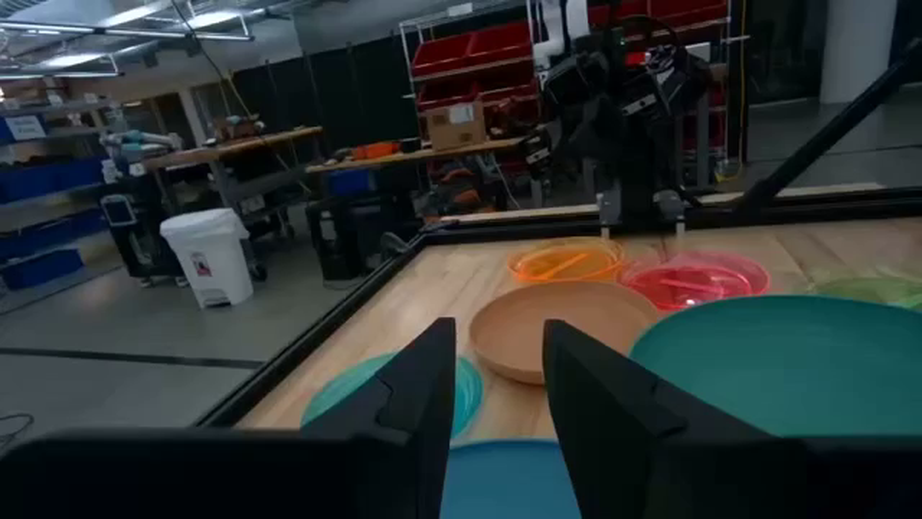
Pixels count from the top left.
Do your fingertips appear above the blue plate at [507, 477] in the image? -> Yes.
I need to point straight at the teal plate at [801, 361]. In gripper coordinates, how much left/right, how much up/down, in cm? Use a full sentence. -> The in-plane displacement from the gripper axis to the teal plate at [801, 361] amounts to 25.9cm to the right and 14.4cm down.
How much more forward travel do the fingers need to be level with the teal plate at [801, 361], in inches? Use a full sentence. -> Along the gripper's pointing direction, the teal plate at [801, 361] lies ahead of the fingertips by 8.9in.
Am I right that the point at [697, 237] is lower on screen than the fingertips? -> No.
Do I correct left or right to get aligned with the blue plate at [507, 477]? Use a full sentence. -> With respect to the fingers, the blue plate at [507, 477] is located on the right.
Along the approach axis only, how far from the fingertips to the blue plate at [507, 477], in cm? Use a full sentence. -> Projected onto the approach axis, the distance from the fingertips to the blue plate at [507, 477] comes to 14.7cm.
